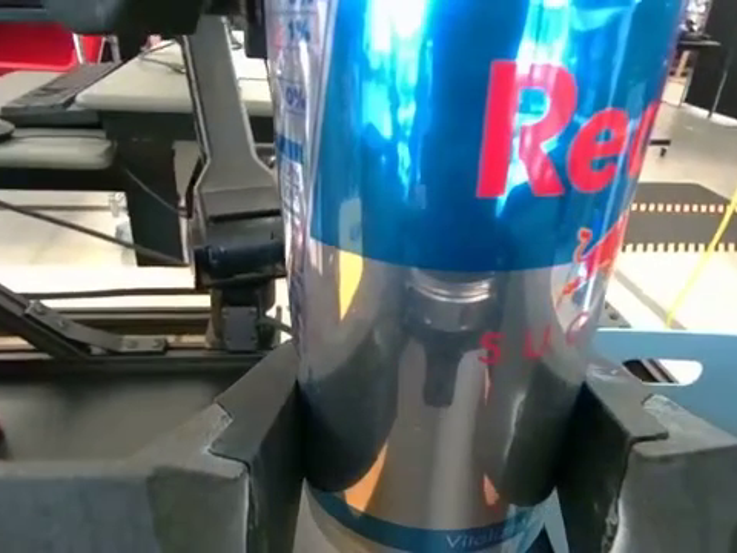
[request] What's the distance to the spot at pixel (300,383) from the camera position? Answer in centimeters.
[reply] 8.6cm
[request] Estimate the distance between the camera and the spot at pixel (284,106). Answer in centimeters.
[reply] 6.5cm
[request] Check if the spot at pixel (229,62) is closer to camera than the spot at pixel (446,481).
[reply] no
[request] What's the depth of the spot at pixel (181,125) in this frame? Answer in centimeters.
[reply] 67.9cm
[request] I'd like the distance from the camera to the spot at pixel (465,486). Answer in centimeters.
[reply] 7.6cm
